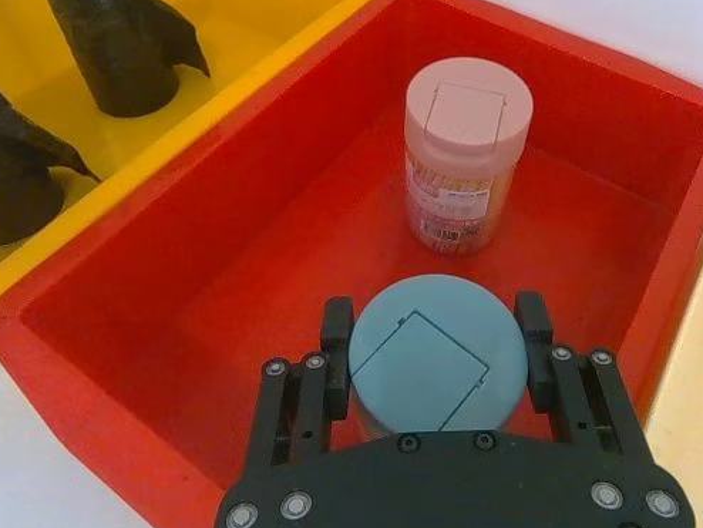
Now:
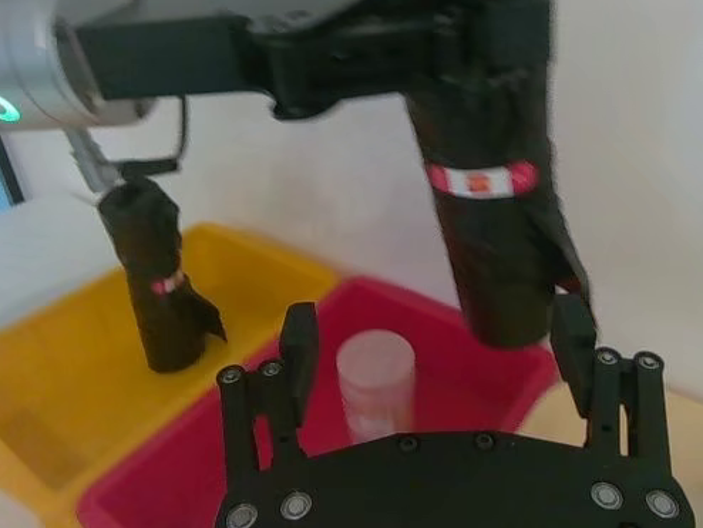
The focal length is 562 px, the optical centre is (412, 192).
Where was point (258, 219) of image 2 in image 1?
out of view
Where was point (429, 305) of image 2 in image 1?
[527, 24]
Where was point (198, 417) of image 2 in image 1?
[178, 183]
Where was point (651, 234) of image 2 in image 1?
out of view
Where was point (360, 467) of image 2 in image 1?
on the gripper
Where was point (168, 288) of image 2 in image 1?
out of view
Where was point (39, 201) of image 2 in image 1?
out of view
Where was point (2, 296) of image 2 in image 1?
out of view
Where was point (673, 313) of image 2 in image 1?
out of view
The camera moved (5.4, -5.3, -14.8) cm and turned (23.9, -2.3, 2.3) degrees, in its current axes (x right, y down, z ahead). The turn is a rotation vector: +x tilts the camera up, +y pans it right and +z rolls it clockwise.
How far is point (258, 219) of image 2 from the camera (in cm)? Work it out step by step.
In image 1: out of view, so can't triangulate
Estimated depth ≈ 52.8 cm
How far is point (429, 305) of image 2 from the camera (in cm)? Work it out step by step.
In image 1: (527, 24)
Lens distortion: small
Without the rotation = (527, 24) rotated by (-23.9, 2.3, -2.3) degrees = (544, 258)
Disparity in x = 544 - 429 = 115 px
Pixels from centre = 544 - 412 = 132 px
Depth = (focal length · move right - pixels from centre · move ahead) / disparity = (562 · 5.4 - 132 · (-14.8)) / 115 = (3034.8 - (-1953.6)) / 115 = 4988.4 / 115 = 43.4 cm
